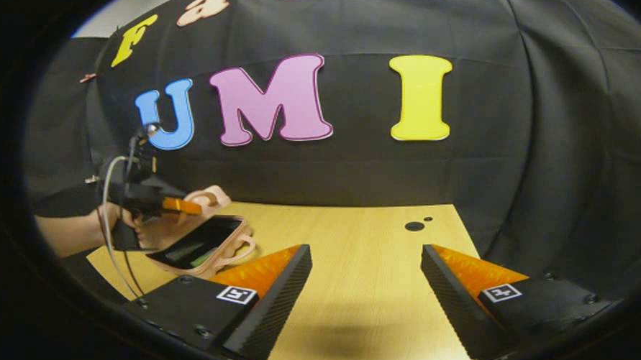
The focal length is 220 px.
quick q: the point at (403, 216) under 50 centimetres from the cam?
No.
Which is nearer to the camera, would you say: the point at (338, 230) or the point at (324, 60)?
The point at (324, 60).
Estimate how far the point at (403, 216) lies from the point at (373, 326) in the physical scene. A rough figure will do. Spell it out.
Forty-three centimetres.
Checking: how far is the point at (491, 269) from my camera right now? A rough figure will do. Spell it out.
Eight centimetres.
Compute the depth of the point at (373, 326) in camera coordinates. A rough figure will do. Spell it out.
Twenty-nine centimetres.
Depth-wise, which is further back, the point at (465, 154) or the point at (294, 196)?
The point at (294, 196).
